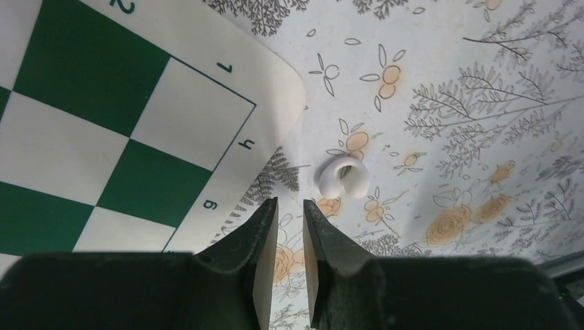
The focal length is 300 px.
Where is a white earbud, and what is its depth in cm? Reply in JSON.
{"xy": [353, 182], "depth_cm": 16.0}
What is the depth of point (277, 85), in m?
0.125
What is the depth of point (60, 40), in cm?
9.4
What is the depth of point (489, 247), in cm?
27.2
